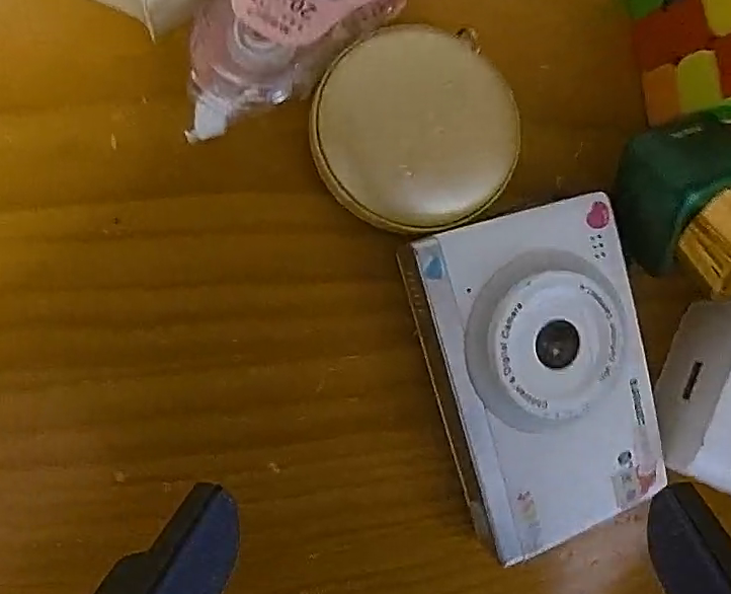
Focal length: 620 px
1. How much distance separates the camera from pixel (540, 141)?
Roughly 17.2 centimetres
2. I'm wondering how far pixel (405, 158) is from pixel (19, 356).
Roughly 11.2 centimetres
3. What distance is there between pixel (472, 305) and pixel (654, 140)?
Roughly 6.6 centimetres
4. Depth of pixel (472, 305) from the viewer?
Roughly 14.8 centimetres
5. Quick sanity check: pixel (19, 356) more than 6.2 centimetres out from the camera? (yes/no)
Yes
